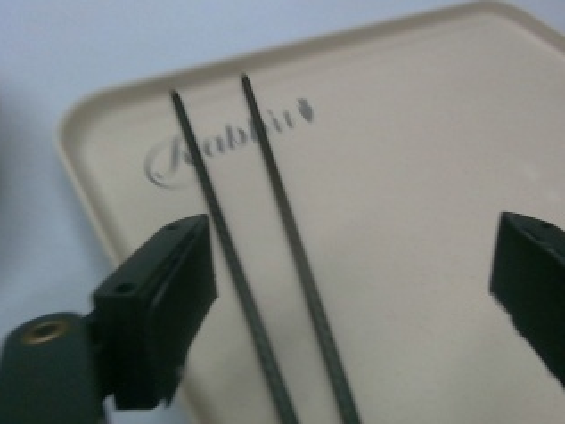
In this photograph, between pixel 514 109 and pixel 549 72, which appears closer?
pixel 514 109

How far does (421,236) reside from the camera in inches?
7.22

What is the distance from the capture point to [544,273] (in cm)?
7.5

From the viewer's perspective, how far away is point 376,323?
0.156 meters

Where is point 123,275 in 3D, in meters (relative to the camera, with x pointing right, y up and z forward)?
(-0.028, -0.011, 0.072)

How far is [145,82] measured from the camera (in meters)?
0.213

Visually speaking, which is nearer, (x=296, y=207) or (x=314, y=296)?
(x=314, y=296)

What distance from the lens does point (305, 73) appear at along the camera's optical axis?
0.247 meters

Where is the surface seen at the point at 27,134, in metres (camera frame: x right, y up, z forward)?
(-0.122, 0.037, 0.197)

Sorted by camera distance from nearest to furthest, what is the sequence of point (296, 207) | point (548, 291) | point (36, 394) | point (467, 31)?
1. point (36, 394)
2. point (548, 291)
3. point (296, 207)
4. point (467, 31)

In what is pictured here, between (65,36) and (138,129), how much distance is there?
0.094 m

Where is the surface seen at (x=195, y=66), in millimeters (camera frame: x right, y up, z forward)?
(-49, 82, 223)

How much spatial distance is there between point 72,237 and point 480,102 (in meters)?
0.253

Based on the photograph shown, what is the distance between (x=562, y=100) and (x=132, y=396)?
0.327 metres

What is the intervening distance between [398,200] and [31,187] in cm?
17.1

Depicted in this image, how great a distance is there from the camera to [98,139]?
19.7 cm

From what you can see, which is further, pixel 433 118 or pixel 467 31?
pixel 467 31

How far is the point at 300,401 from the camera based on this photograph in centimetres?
13.6

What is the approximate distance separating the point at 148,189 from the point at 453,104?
19.6cm

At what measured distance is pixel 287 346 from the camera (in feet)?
0.482

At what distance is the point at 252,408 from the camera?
13.4 cm

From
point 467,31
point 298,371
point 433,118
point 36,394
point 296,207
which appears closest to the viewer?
point 36,394

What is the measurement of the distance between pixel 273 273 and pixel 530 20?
33.3cm
